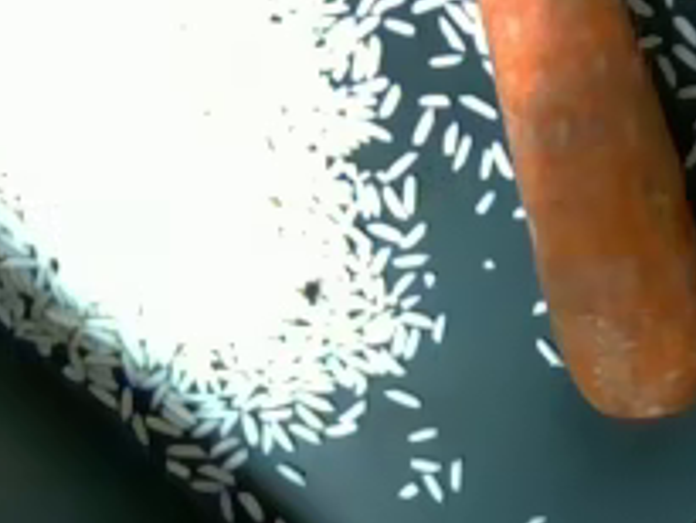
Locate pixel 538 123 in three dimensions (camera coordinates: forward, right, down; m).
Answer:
(0.180, 0.031, -0.022)

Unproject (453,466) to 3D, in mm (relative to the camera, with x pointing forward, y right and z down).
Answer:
(210, 20, 39)

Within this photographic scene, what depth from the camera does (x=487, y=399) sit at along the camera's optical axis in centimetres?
20.7

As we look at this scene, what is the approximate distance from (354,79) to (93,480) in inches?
3.38

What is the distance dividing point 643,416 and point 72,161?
0.111 m

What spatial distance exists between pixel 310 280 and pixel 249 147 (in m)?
0.026

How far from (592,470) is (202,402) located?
0.244ft

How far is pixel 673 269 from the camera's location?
0.177 m

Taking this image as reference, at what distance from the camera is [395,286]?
0.208m

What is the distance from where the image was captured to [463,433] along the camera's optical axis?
209mm

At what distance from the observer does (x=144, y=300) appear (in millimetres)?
216

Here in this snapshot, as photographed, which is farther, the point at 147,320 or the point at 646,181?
the point at 147,320

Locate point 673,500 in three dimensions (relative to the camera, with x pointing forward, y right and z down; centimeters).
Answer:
(20.3, 6.2, 4.6)

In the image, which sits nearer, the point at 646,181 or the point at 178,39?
the point at 646,181

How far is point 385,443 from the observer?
0.212 meters

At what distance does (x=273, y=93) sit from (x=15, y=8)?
4.6 centimetres

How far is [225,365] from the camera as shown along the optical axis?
215mm

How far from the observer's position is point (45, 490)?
20.1 cm

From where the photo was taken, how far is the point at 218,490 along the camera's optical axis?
21.8 centimetres

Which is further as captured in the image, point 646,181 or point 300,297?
point 300,297
